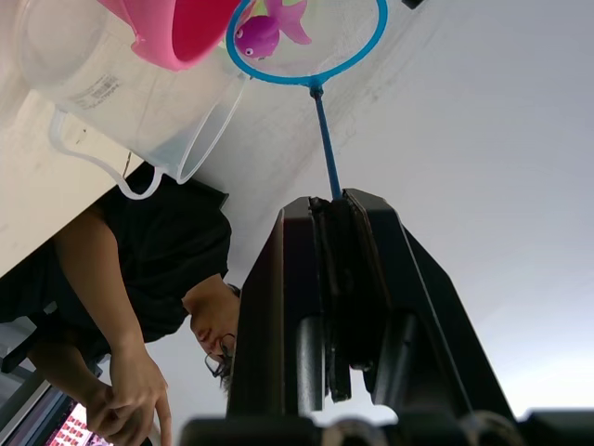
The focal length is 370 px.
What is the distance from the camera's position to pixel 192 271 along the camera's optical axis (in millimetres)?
906

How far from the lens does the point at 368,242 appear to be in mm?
66

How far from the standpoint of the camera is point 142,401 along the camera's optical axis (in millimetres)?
594

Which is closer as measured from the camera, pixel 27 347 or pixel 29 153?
pixel 29 153

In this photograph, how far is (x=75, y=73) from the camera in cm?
22.0

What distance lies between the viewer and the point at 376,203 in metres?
0.077

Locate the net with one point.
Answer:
(310, 42)

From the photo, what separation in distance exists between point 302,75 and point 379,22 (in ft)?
0.137

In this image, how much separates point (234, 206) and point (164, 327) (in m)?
0.361

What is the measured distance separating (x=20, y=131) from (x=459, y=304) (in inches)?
11.30

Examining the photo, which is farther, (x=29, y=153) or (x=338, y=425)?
(x=29, y=153)

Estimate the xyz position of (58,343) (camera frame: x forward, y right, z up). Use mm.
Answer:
(829, -554, -284)

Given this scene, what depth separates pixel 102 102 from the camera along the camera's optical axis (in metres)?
0.227

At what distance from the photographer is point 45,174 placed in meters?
0.292

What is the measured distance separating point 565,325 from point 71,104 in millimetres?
1012

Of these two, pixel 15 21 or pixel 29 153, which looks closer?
pixel 15 21

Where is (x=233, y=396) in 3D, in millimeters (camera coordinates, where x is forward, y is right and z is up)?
(63, -11, -31)

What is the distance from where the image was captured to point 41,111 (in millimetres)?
243
